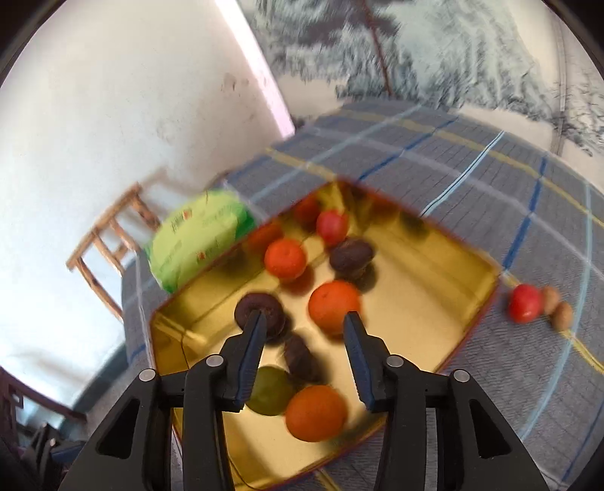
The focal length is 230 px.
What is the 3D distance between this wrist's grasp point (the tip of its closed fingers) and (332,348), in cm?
5.1

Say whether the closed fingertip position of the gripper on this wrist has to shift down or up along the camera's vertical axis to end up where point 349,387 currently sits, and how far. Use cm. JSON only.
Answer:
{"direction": "down", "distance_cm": 5.5}

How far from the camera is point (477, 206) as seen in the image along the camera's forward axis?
7.75 inches

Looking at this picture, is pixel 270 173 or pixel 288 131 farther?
pixel 288 131

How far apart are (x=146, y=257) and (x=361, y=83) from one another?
29.34 inches

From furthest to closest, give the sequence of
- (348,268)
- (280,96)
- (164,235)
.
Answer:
(280,96) > (164,235) > (348,268)

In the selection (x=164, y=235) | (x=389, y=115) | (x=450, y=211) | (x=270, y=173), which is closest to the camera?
(x=450, y=211)

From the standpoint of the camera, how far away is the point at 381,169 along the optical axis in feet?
0.929

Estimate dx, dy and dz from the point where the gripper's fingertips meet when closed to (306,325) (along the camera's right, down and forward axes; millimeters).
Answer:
(1, 19, 53)

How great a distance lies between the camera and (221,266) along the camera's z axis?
20.2 centimetres

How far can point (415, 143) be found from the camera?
305 millimetres

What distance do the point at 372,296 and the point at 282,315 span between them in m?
0.073

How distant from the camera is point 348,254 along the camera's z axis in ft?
0.595

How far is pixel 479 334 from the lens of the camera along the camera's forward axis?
12.8 cm

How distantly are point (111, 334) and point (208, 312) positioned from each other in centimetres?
116.4

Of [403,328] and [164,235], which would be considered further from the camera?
[164,235]

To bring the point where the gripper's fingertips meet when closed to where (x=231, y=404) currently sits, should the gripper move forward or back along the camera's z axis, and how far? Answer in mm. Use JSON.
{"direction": "back", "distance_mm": 68}

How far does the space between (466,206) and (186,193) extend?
999 millimetres

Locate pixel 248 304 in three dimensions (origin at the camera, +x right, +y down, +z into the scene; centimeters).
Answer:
(-4.1, 3.7, 17.2)

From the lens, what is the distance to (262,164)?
1.300 ft

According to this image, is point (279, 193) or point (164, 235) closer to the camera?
point (164, 235)

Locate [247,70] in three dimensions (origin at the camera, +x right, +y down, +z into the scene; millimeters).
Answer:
(-246, -815, 761)

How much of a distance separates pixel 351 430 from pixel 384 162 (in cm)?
30.9

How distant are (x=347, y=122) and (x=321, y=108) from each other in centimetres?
45.5

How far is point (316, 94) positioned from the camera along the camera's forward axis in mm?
722

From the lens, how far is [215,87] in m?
0.729

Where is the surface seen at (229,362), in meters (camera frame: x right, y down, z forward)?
(-0.027, 0.039, 0.076)
